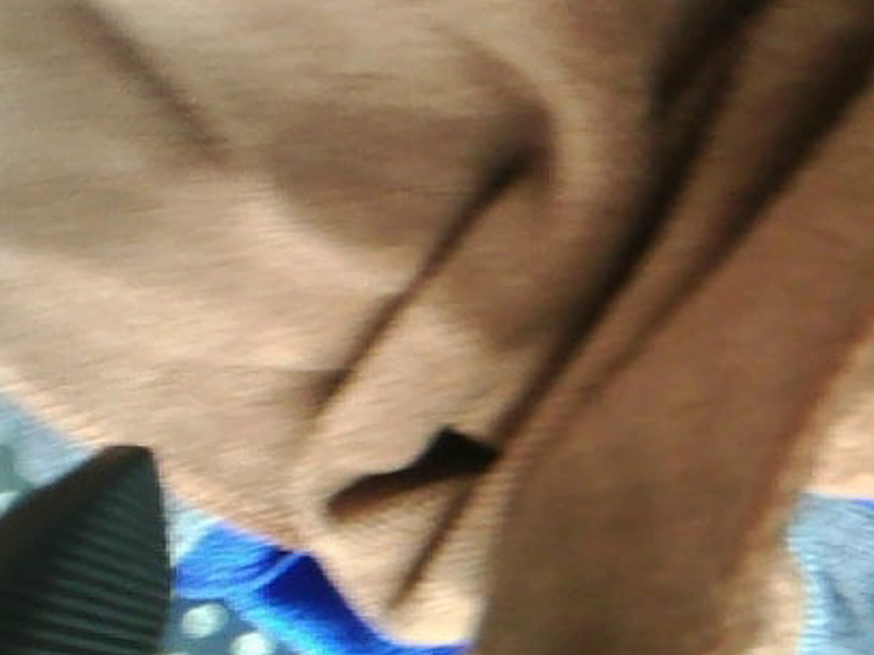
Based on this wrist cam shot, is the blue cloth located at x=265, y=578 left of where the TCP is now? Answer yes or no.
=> yes
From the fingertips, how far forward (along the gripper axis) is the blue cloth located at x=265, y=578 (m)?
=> Depth-wise, along the approach, the blue cloth located at x=265, y=578 lies in front of the fingers by 0.063 metres.
